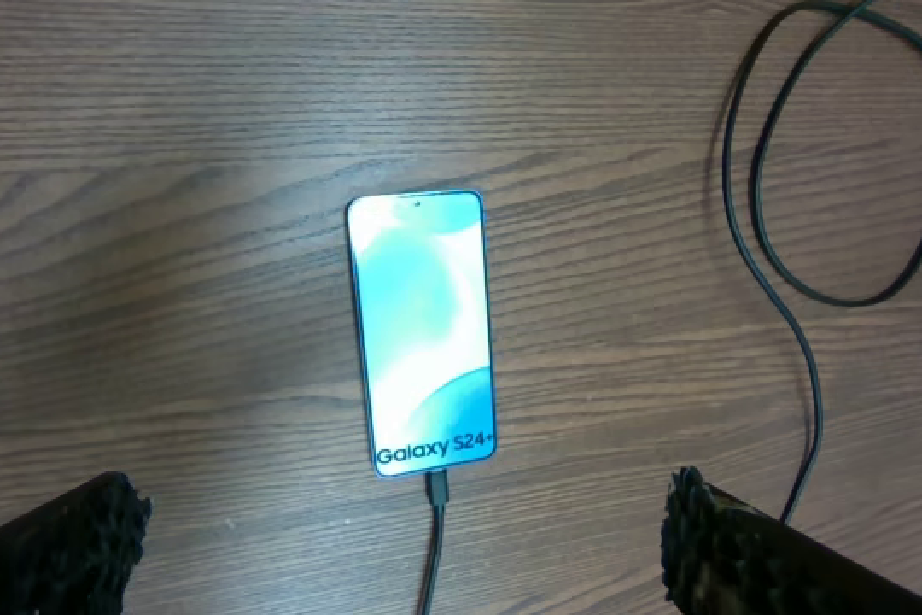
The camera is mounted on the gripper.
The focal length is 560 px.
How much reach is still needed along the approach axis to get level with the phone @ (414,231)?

Still 217 millimetres.

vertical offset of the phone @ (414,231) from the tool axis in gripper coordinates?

Move 23 millimetres down.

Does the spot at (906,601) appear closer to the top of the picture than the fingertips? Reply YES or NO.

NO.

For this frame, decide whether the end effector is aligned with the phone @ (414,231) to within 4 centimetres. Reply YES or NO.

YES

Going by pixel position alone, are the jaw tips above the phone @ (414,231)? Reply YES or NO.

NO.

